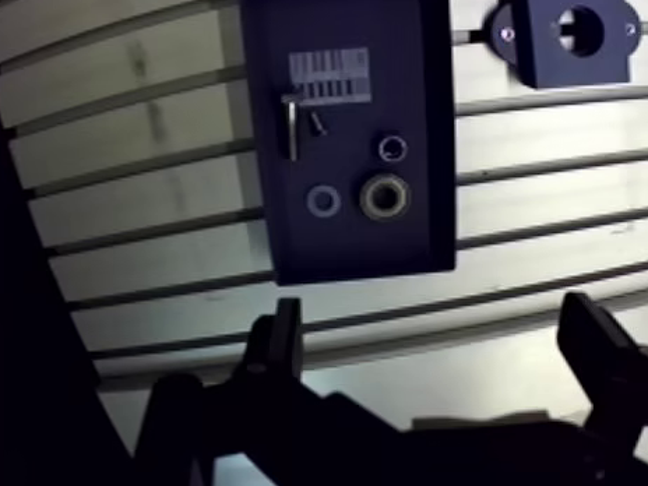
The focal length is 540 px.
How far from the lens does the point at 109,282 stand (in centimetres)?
40.0

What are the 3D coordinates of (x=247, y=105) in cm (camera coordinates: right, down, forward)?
(-5.1, -9.2, 34.7)

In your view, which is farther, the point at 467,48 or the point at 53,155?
the point at 53,155

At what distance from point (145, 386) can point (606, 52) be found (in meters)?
0.440

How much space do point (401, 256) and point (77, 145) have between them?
0.250 meters

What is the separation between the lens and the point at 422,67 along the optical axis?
1.087 ft

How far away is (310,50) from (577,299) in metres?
0.240

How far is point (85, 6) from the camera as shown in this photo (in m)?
0.316

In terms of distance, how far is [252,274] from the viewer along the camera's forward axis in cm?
40.4

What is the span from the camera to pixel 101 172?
36.9cm

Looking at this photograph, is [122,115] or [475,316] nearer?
[122,115]

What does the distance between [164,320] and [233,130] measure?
0.164 m

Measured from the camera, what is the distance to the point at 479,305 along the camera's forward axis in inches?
16.23

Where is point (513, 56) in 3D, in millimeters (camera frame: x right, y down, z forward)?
(125, -124, 324)

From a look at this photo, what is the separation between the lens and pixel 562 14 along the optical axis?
0.979 ft

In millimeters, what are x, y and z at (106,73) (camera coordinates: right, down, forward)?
(-150, -117, 335)

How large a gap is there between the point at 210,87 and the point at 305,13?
8.0cm

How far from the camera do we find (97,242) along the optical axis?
39.3cm

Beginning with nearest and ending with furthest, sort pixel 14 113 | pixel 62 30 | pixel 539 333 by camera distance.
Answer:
pixel 62 30, pixel 14 113, pixel 539 333

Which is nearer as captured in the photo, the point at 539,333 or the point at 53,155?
the point at 53,155

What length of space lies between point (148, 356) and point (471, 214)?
28.5 cm

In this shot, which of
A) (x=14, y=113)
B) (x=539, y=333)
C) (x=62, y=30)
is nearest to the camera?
(x=62, y=30)

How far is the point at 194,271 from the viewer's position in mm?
396
